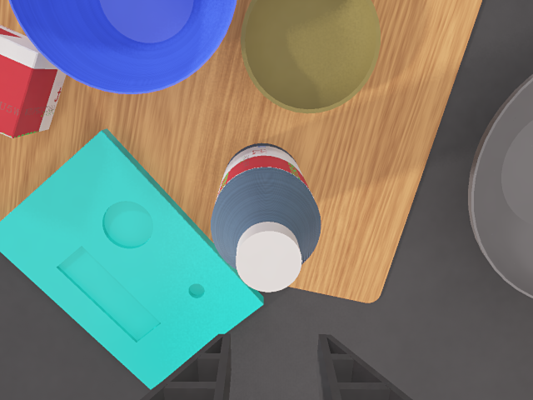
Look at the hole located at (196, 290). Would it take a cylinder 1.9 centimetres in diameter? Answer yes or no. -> No.
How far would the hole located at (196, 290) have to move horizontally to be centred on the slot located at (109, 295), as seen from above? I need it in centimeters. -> 7.1 centimetres.
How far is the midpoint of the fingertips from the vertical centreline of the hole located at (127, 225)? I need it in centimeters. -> 11.0 centimetres.
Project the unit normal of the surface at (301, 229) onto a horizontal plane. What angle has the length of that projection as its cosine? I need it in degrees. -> 30°.
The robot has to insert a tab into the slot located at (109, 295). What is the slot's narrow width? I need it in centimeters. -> 2.9 centimetres.
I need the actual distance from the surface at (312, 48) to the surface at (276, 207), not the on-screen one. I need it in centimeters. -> 15.6 centimetres.
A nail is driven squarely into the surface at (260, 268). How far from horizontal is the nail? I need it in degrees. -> 90°.
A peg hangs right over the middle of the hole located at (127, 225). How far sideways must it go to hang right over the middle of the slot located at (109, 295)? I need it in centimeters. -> 6.5 centimetres.
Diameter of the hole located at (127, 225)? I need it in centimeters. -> 4.0 centimetres.
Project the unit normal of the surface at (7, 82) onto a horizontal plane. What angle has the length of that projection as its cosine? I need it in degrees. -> 90°.
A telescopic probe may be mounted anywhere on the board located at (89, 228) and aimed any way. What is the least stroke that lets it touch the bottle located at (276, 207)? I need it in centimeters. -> 3.4 centimetres.
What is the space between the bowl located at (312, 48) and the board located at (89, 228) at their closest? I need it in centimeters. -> 10.9 centimetres.
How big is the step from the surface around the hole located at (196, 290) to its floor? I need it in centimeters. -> 0.6 centimetres.
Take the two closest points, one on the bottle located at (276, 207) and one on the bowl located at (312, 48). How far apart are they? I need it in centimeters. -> 3.0 centimetres.
